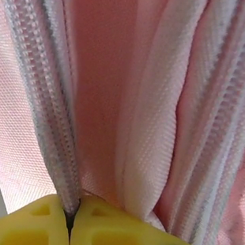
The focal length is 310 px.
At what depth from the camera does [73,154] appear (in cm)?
7.9

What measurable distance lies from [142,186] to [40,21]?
0.05m

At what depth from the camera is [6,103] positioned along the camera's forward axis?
98mm

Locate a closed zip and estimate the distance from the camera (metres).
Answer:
(50, 129), 0.073 metres

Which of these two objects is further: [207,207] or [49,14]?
[207,207]

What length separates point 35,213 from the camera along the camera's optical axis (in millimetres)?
79

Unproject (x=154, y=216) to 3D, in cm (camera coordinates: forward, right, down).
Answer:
(9.4, 0.9, 2.7)

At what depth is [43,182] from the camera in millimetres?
105

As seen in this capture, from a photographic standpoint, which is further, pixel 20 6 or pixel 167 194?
pixel 167 194

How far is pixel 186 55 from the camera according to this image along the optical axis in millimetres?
71

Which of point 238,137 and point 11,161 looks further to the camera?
point 11,161

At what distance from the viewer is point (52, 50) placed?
0.07 meters

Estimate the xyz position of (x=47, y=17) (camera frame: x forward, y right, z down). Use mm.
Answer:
(64, -16, -22)

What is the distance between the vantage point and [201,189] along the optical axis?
0.284ft

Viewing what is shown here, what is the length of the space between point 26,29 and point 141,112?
34 mm

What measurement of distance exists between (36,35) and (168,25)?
29 mm

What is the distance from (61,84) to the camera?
71 millimetres

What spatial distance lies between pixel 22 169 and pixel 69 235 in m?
0.04
